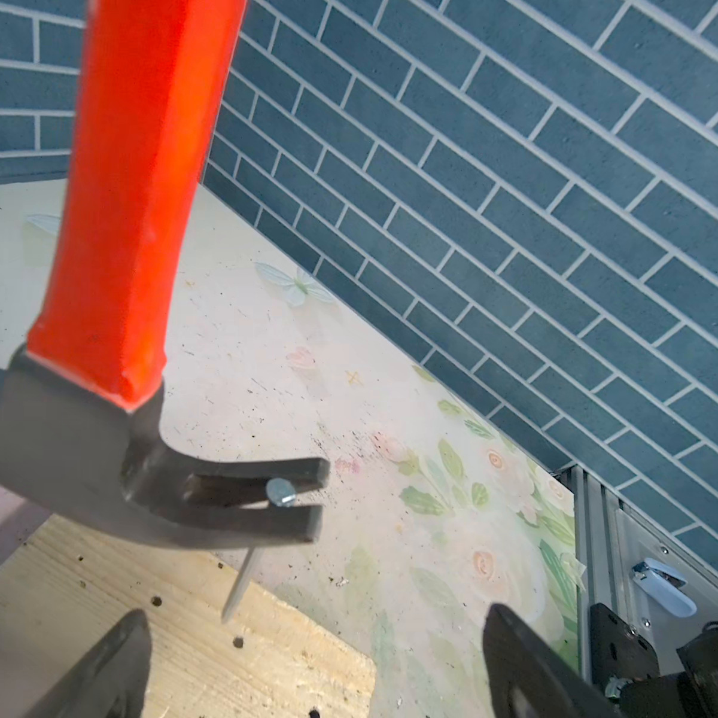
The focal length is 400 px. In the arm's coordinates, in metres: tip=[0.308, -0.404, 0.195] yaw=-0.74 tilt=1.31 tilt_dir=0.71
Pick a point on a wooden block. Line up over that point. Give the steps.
Wooden block: at (72, 579)
Spot straight below the gripper: below the image
Gap right in the image ≈ -0.066 m
Gap up in the image ≈ 0.048 m
Image right, in the arm's axes = (cos(yaw), sin(yaw)) = (cos(-0.74), sin(-0.74)) = (0.738, -0.674)
Image up, in the arm's axes = (-sin(yaw), cos(yaw)) = (0.674, 0.738)
Move = gap right * image right + gap up * image up = -0.066 * (0.738, -0.674) + 0.048 * (0.674, 0.738) = (-0.016, 0.080) m
Target = tip + move = (0.308, -0.404) + (-0.016, 0.080) = (0.292, -0.324) m
Length of the move = sqrt((-0.016)^2 + 0.080^2) = 0.082 m
Already lined up (within 0.02 m)? 0.082 >= 0.02, so no
